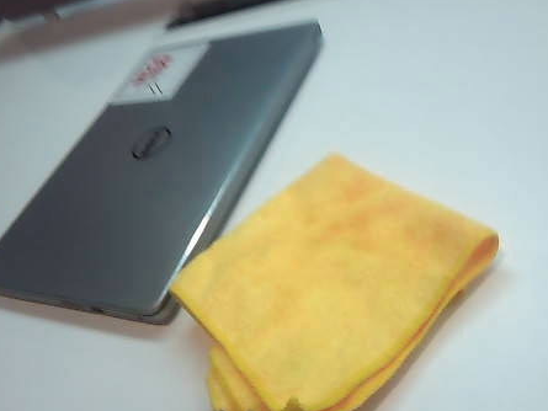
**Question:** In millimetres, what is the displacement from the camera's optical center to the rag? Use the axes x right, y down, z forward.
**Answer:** [28, 37, 324]

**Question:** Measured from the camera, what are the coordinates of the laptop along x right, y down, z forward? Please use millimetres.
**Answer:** [-108, -40, 473]

